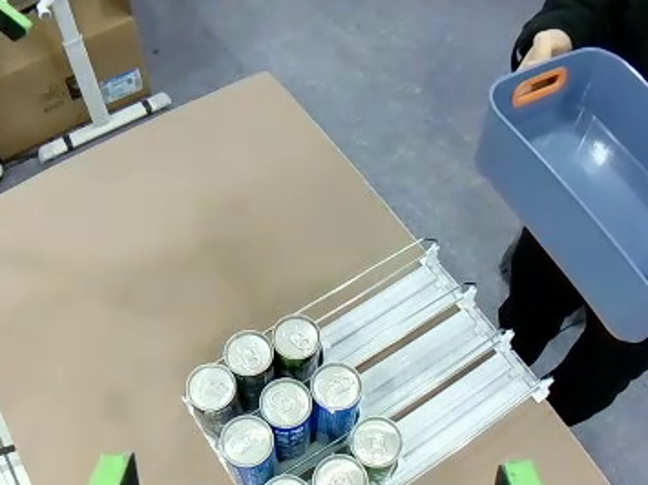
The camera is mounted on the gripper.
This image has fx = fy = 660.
The camera sees the point at column 287, row 22 at a depth of 2.47m.
Between the point at column 112, row 112 and the point at column 22, row 265, the object deeper in the scene is the point at column 112, row 112.
For the point at column 95, row 101 versus the point at column 627, row 312, closer to the camera is the point at column 627, row 312.
Relative to the camera, the point at column 513, row 217 sits at a depth of 2.02m.
